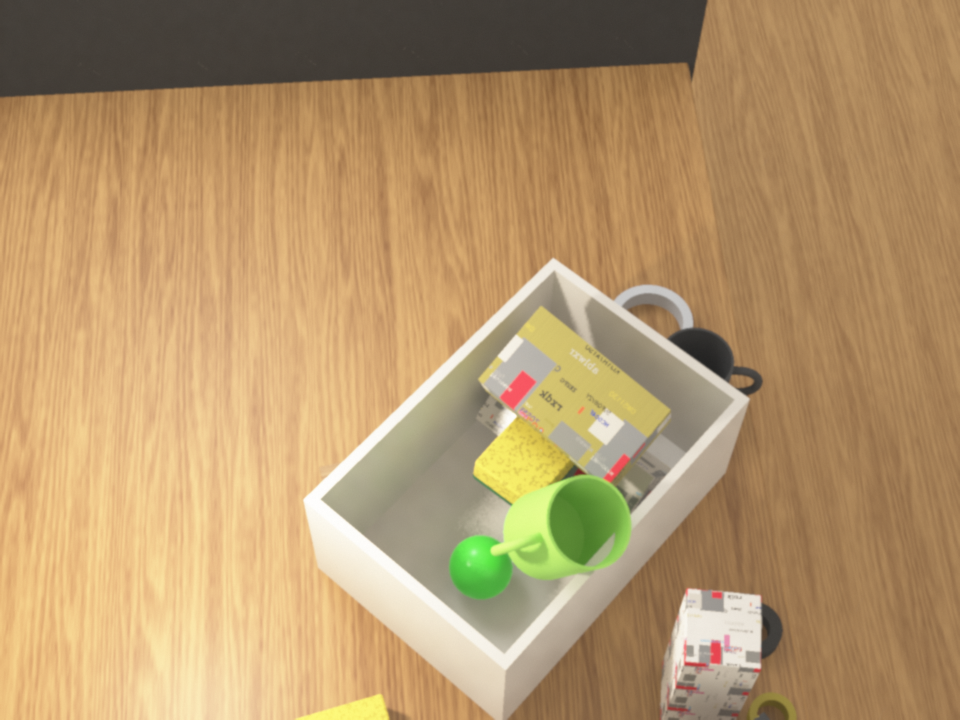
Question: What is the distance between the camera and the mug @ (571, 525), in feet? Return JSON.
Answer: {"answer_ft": 5.1}

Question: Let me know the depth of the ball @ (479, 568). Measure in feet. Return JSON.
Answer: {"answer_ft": 5.2}

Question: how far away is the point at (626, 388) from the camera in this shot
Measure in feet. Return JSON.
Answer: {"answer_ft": 5.0}

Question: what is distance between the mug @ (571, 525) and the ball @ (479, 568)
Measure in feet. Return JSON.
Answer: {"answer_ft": 0.4}

